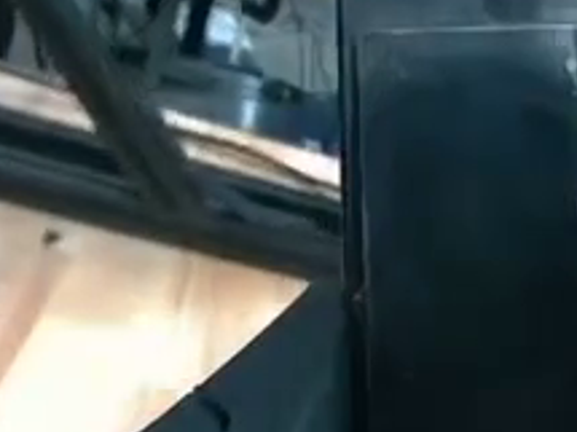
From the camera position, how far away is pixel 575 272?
0.297 feet

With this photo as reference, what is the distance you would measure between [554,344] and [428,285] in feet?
0.049

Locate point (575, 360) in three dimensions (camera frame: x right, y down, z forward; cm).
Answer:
(3.1, 1.6, 9.1)

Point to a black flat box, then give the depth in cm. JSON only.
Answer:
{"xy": [497, 261], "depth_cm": 9.2}

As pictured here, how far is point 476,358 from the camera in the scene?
93 mm

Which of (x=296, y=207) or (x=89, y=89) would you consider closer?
(x=89, y=89)

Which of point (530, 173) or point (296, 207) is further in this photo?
point (296, 207)

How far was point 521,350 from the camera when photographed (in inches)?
3.62

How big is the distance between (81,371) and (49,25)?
163mm

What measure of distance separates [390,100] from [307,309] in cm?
2.5

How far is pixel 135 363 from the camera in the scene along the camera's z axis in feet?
1.223

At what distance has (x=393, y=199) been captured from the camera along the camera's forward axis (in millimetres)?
93

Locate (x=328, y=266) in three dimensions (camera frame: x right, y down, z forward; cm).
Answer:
(2.3, 2.6, 46.4)

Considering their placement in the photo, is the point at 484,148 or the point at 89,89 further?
the point at 89,89

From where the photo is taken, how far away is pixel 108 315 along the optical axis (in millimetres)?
399

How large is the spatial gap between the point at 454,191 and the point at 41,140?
42.6 centimetres

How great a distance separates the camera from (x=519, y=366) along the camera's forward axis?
3.62 inches

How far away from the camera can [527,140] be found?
0.298ft
